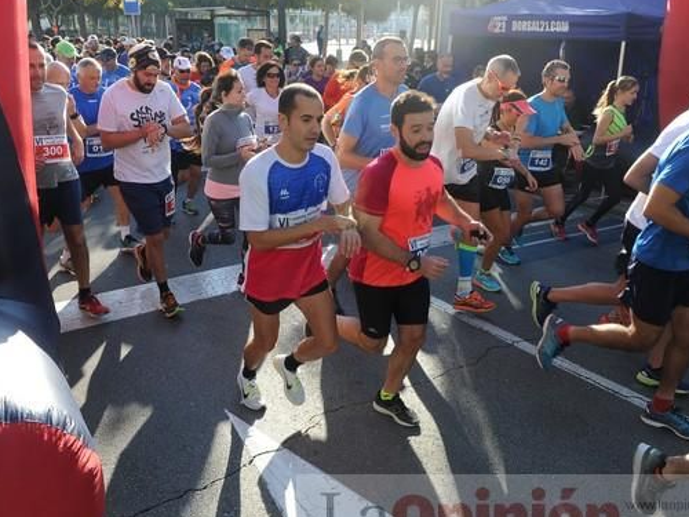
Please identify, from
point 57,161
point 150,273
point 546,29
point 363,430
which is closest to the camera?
point 363,430

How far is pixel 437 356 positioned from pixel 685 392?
1591 mm

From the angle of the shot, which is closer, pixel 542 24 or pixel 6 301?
pixel 6 301

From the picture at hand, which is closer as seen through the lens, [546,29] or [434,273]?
[434,273]

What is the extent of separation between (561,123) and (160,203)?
12.4ft

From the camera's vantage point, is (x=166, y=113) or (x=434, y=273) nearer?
(x=434, y=273)

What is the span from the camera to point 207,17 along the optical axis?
31.3 metres

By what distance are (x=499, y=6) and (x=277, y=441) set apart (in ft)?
36.7

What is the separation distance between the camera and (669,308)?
11.6 feet

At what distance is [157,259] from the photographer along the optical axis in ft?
16.4

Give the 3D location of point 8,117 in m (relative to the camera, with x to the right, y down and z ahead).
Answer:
(-1.49, -0.62, 2.94)

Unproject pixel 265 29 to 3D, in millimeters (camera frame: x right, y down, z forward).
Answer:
(-3615, -10444, 30091)

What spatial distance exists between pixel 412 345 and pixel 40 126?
3.00 meters

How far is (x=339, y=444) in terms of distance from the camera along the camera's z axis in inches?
140

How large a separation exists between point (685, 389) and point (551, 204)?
2.55 m

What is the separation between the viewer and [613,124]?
22.9ft

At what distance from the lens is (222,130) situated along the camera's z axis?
529 centimetres

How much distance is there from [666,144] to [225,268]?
388 centimetres

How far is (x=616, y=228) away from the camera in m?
8.17

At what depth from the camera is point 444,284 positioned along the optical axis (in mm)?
5939

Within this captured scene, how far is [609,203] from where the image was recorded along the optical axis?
7.31 metres

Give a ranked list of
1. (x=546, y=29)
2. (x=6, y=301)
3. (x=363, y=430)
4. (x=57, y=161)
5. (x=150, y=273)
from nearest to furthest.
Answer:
(x=6, y=301)
(x=363, y=430)
(x=57, y=161)
(x=150, y=273)
(x=546, y=29)

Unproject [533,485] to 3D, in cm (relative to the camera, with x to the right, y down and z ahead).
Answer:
(94, 113, 326)
